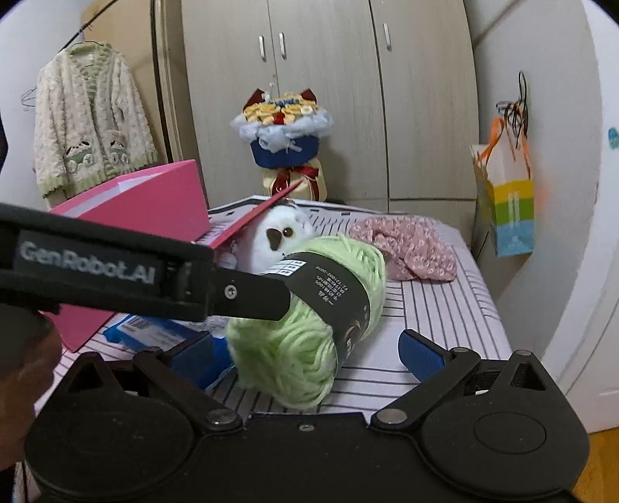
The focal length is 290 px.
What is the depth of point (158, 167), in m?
0.40
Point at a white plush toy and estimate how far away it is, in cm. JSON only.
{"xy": [284, 226], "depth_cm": 24.5}
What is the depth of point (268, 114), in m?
0.68
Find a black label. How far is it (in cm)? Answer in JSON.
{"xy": [323, 283], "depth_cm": 15.4}
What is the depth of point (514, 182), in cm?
46.6
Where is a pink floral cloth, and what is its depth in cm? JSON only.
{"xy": [413, 250], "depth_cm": 25.5}
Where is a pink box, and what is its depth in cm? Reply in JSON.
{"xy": [162, 199], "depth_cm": 31.9}
